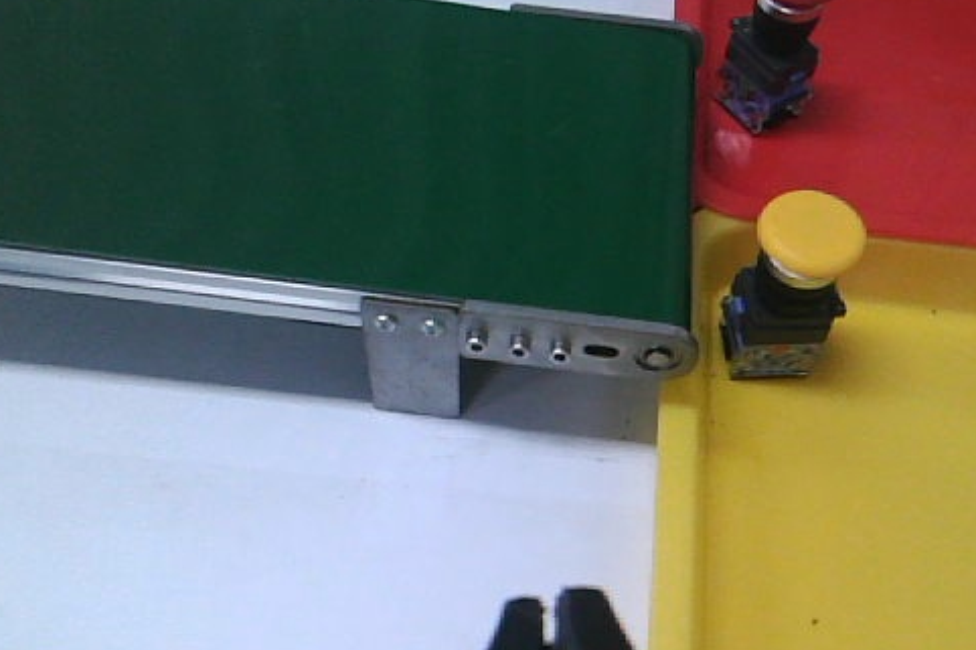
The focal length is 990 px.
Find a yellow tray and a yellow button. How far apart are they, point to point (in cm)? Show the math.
Yellow tray: pixel (930, 586), depth ≈ 35.8 cm
Yellow button: pixel (808, 229), depth ≈ 34.5 cm
Offset across the image ≈ 13.4 cm
Depth offset = 35.8 - 34.5 = 1.3 cm
Distance = √(offset across the image² + depth offset²) = √(13.4² + 1.3²) = 13.5 cm
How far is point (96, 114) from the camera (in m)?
0.359
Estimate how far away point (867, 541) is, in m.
0.366
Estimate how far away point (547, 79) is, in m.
0.387
